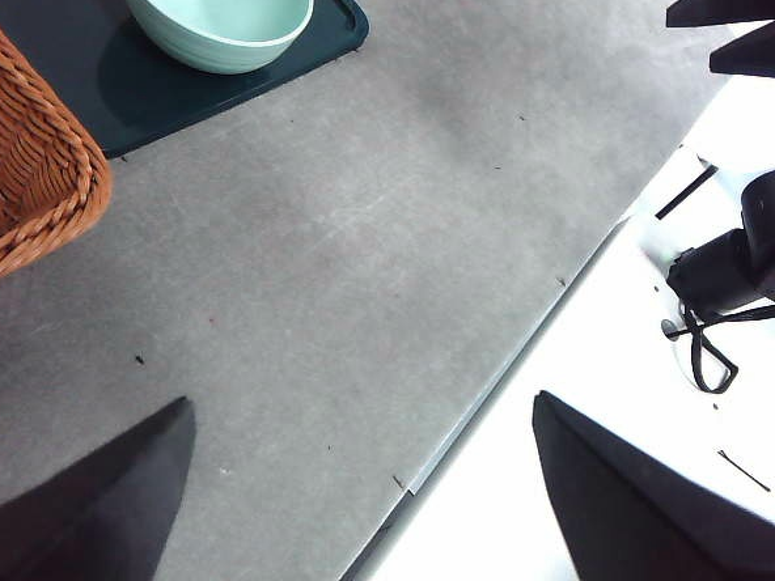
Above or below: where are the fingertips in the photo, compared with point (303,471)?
In the photo, the fingertips are above point (303,471).
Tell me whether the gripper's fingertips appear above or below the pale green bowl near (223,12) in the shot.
In the shot, the gripper's fingertips are below the pale green bowl near (223,12).
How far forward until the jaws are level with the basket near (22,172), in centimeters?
Roughly 18.3 cm.
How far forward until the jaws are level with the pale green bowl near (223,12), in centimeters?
Roughly 35.5 cm.
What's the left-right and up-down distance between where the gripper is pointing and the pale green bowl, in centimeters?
That's 10.2 cm left and 9.3 cm up.
